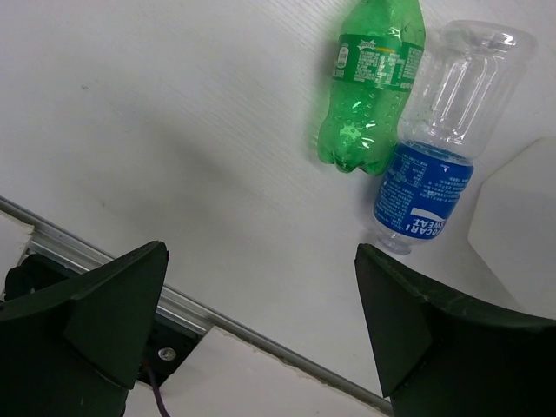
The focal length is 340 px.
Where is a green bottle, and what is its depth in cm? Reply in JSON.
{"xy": [383, 30], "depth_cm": 22.9}
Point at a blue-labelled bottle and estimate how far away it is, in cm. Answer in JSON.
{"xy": [467, 80], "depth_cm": 29.1}
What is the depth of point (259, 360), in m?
0.41
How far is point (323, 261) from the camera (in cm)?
36.1
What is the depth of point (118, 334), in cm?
10.5
